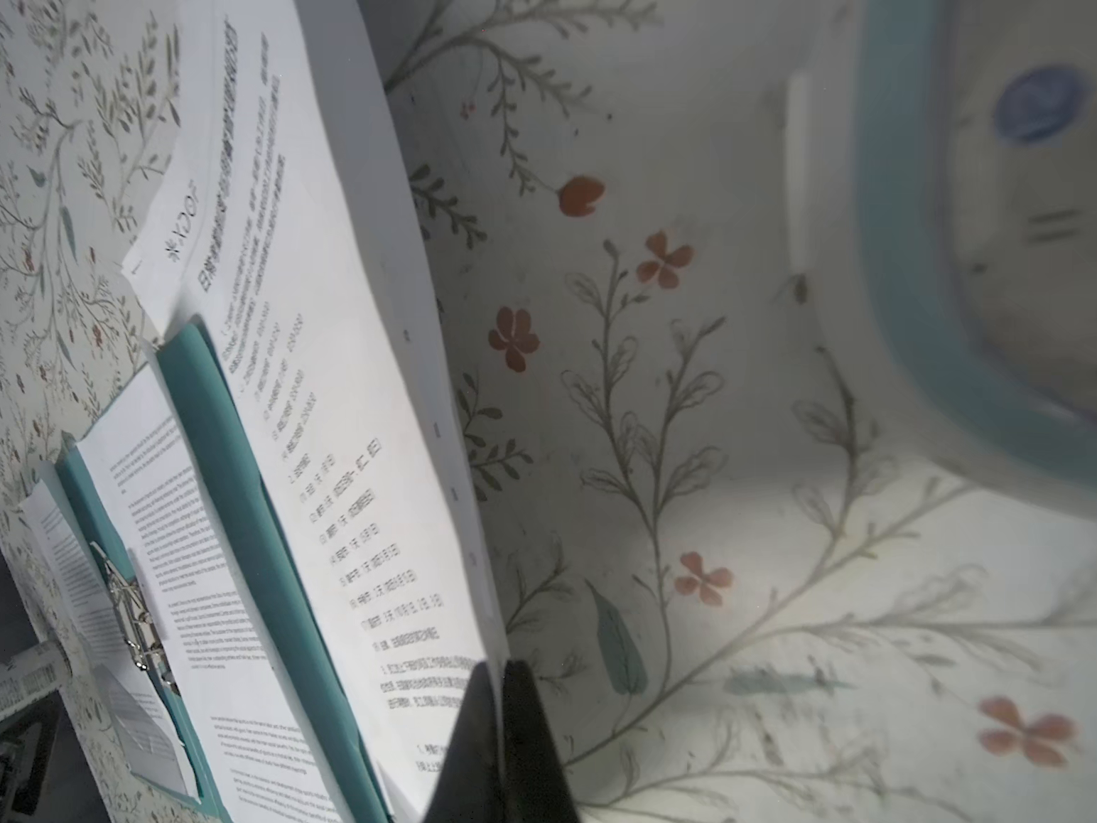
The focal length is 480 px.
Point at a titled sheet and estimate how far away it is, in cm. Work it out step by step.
Position in the image: (141, 721)
Opposite edges: (37, 483), (171, 789)
Size in pixels = √((171 − 37)² + (789 − 483)²) = 334 px
Actual size ≈ 30.1 cm
Depth = focal length × actual size / size in pixels = 480 × 30.1 / 334 = 43.3 cm
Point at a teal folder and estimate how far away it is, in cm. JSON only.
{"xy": [193, 380], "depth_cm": 23.3}
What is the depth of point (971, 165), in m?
0.062
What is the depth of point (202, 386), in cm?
23.1
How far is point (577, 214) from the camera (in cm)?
12.0
